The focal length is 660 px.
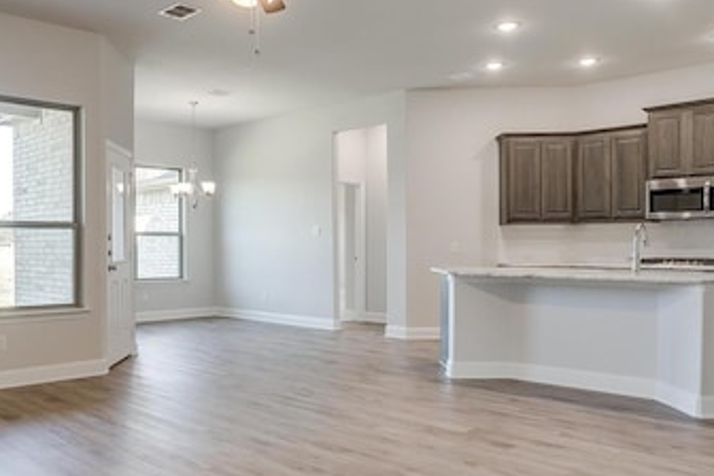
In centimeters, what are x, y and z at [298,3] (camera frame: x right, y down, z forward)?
(-48, -184, 517)

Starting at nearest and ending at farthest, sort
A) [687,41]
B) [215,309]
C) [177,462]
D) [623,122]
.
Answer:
[177,462] < [687,41] < [623,122] < [215,309]

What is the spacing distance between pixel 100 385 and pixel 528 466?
3.43 m

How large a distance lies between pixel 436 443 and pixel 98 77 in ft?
13.9

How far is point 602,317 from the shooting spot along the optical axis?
5386 millimetres

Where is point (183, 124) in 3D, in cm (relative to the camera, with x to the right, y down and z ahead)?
(-274, -178, 1004)

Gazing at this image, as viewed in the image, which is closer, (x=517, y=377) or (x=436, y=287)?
(x=517, y=377)

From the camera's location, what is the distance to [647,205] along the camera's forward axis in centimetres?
748

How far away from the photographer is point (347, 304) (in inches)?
400

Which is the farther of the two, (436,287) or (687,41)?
(436,287)

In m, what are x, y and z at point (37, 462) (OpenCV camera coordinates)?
(-1.73, 1.22, 3.31)

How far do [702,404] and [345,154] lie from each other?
6.36 m

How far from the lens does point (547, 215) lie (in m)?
8.08

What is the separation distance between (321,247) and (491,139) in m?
2.61

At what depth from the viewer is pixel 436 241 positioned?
8.31 metres

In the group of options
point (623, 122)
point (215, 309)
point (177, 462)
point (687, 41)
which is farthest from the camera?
point (215, 309)

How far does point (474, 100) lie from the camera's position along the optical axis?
27.5 ft

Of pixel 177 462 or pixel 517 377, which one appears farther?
pixel 517 377

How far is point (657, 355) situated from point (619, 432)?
1100 mm

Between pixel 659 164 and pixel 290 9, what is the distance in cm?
436

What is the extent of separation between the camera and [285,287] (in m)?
9.50

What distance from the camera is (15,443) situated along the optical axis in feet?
11.9

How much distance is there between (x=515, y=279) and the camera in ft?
18.2
